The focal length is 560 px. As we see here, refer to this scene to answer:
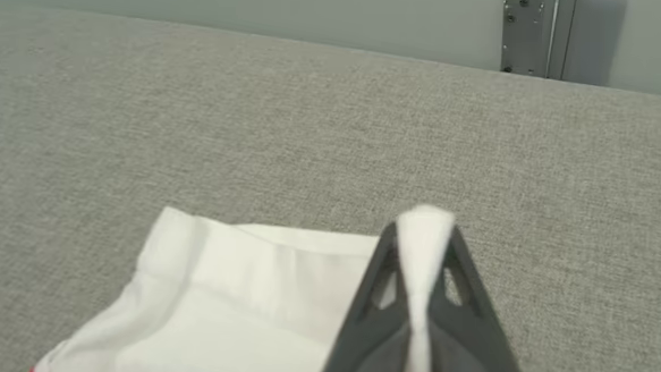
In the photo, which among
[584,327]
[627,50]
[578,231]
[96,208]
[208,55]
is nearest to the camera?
[584,327]

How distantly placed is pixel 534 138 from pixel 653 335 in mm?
88

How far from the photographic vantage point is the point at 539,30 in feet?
1.643

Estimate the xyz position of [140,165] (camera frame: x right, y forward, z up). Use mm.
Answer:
(-74, 231, 8)

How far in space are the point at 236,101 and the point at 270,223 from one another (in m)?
0.077

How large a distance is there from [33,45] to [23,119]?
66 millimetres

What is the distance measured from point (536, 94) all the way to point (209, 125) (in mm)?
142

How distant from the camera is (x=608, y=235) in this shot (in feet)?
0.582

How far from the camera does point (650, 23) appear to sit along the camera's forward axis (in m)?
0.454

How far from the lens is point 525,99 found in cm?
23.5

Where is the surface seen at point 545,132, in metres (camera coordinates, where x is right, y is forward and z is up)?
(0.086, 0.216, 0.021)

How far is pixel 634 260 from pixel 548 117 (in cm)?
7.5

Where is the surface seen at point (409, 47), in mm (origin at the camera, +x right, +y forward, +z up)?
(83, 576, 144)

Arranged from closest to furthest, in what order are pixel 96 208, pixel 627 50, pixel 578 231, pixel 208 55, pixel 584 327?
pixel 584 327 < pixel 578 231 < pixel 96 208 < pixel 208 55 < pixel 627 50

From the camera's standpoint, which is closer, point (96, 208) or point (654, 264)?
point (654, 264)

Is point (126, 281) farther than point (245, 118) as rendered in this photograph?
No

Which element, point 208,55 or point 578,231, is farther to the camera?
point 208,55

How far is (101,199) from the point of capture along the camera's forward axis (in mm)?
222

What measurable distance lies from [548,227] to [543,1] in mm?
362

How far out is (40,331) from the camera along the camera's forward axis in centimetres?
18.9

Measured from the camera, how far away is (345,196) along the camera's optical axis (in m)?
0.204

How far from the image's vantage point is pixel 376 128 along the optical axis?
0.229 meters

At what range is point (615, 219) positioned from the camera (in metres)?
0.182
